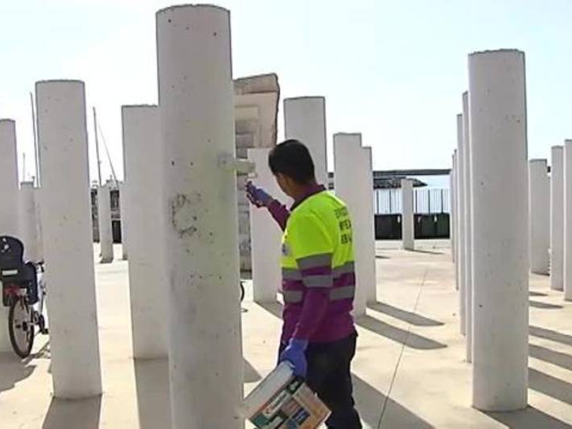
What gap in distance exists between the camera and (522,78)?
19.0 feet

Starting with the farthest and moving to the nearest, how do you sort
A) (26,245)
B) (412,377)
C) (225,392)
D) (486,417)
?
(26,245), (412,377), (486,417), (225,392)

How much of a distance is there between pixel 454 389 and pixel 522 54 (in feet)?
8.41

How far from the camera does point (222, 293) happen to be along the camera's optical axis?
4083mm

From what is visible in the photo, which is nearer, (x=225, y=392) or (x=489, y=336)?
(x=225, y=392)

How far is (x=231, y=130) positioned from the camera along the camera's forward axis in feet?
13.6

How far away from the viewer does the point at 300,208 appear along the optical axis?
12.9 feet

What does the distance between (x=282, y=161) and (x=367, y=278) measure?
23.3ft

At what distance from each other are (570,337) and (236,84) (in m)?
10.1

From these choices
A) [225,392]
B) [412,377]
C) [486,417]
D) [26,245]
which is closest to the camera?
[225,392]

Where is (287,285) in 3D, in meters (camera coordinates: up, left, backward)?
(-0.34, -0.01, -4.05)

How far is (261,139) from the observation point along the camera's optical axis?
1676cm

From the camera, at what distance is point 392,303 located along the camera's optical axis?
37.6 ft

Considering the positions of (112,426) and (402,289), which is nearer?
(112,426)

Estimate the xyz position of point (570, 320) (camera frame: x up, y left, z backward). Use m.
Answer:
(-1.21, -3.23, -9.64)

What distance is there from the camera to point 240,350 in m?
4.19

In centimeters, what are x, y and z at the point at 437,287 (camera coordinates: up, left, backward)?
(-115, -238, -1328)

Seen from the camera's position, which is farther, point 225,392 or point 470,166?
point 470,166

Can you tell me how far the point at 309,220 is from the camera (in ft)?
12.7

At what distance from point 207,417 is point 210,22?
1904 mm

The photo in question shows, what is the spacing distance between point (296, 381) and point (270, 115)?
13.2 m

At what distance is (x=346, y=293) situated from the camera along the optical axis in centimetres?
408

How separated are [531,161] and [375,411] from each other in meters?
9.04
